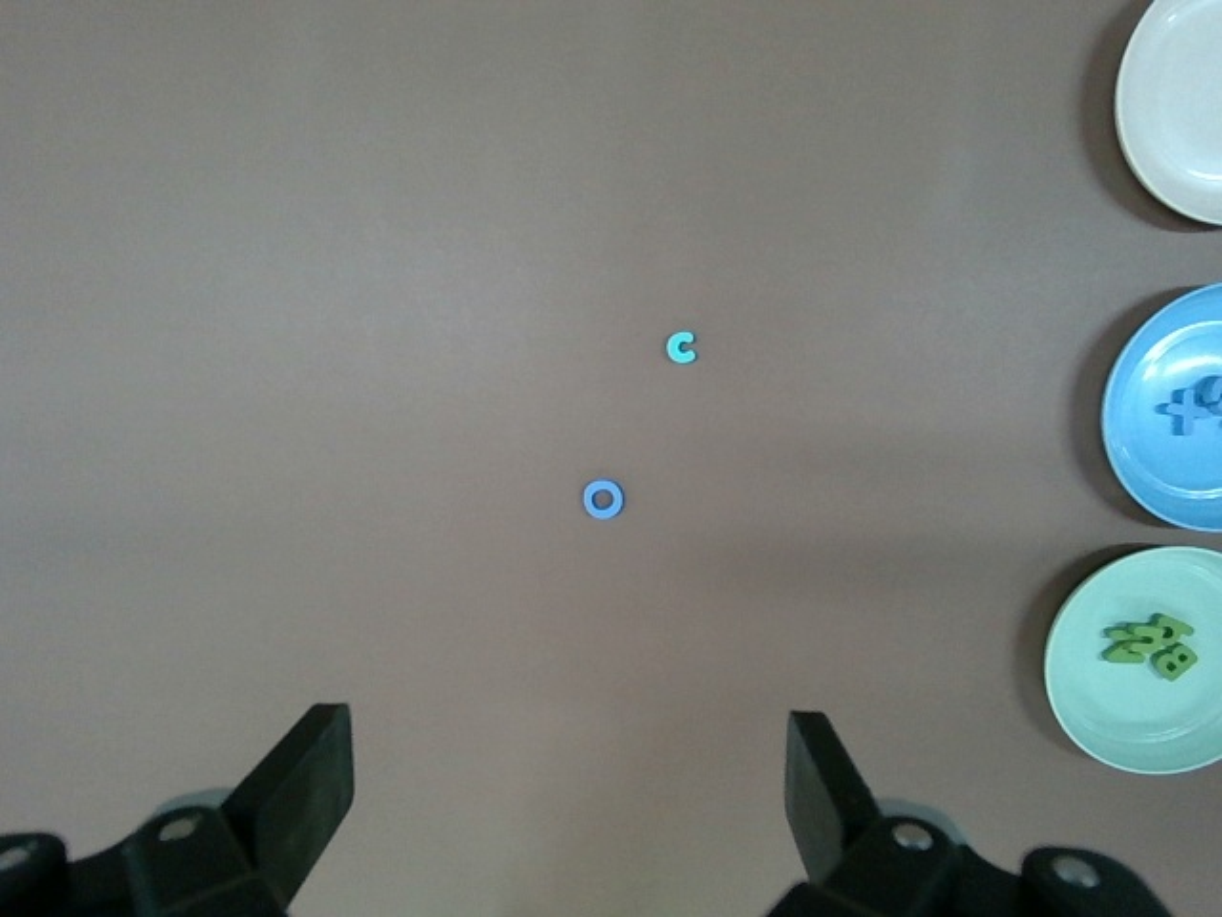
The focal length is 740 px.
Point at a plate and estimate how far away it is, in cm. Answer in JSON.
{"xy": [1138, 721], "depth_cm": 63.6}
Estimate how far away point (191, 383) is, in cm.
62.0
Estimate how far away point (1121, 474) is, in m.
0.59
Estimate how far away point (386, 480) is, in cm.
62.8
